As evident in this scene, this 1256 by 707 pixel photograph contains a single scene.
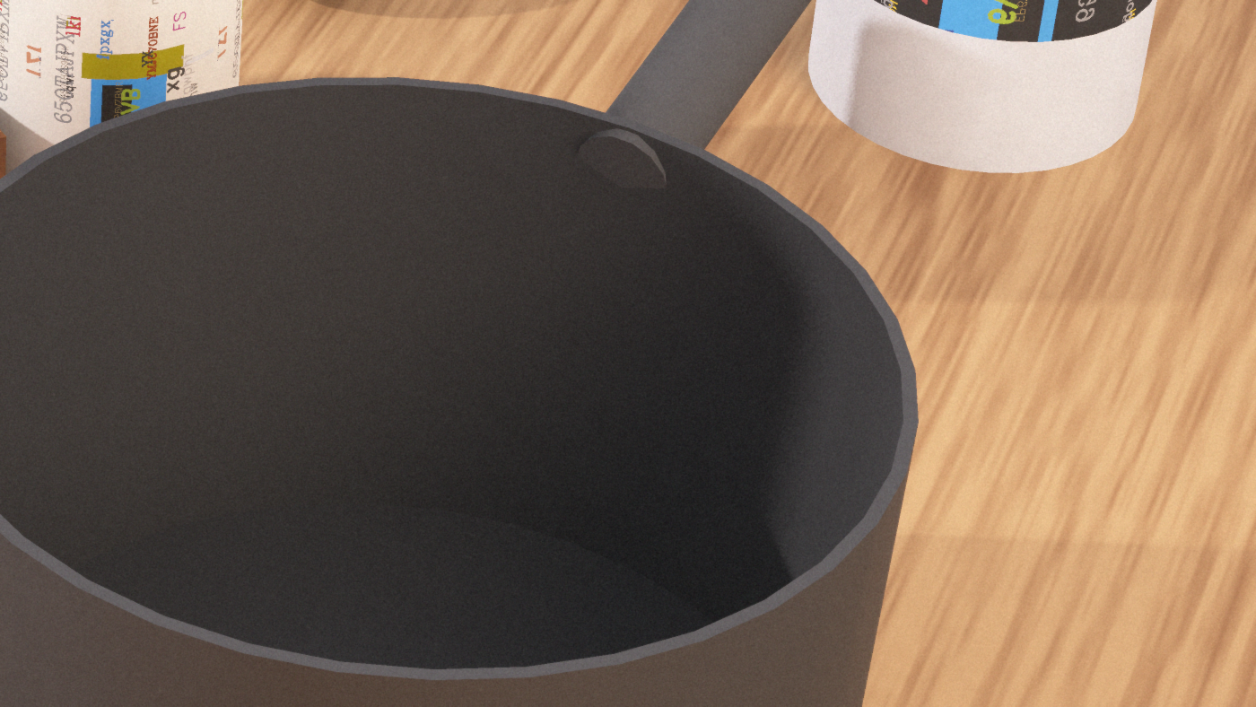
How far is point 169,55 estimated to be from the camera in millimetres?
1085

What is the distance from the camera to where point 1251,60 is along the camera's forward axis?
1.257 m

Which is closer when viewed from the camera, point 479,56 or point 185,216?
point 185,216

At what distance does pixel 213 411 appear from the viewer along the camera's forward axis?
3.377 ft

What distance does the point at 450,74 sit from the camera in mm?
1213

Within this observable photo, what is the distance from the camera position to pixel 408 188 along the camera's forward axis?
1.008 m

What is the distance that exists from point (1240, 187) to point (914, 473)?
0.532 ft

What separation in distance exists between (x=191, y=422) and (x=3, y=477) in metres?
0.055

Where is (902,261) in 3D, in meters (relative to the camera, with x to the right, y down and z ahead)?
(0.069, -0.023, 1.163)

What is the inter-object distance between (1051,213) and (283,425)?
0.243 metres

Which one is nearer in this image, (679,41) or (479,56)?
(679,41)

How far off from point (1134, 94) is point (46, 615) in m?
0.448

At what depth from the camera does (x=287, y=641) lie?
39.91 inches

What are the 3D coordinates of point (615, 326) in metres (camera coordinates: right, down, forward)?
(-0.003, -0.006, 1.016)

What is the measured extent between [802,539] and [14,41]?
0.231 m

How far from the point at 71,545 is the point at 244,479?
4.5cm

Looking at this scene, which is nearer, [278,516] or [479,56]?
[278,516]

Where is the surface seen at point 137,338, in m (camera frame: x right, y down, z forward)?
(-0.106, -0.003, 1.005)

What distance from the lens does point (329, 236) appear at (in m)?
1.013

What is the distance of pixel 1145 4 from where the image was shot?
3.920 ft

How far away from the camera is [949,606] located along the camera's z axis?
1053 mm
